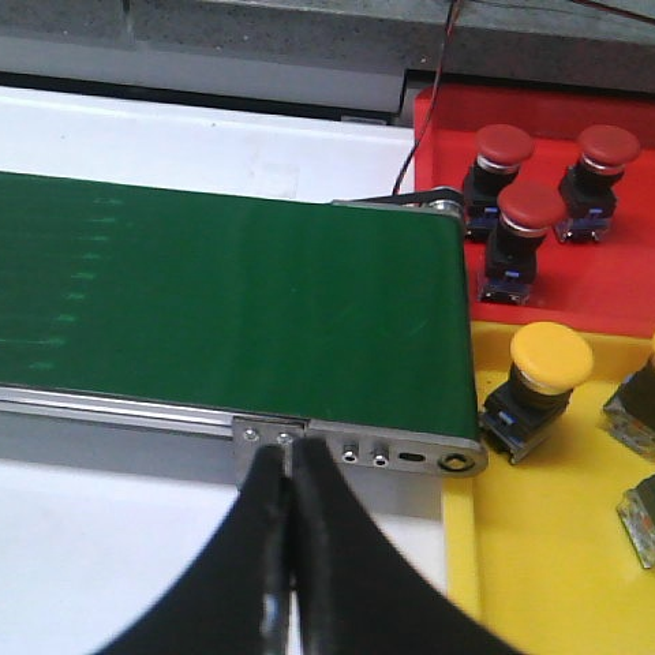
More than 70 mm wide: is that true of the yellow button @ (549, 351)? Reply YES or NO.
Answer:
NO
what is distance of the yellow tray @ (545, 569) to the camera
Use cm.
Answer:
32.6
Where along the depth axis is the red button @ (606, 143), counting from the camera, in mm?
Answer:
426
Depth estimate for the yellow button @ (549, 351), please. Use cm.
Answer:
31.6
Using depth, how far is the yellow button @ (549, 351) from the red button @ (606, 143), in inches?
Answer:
7.2
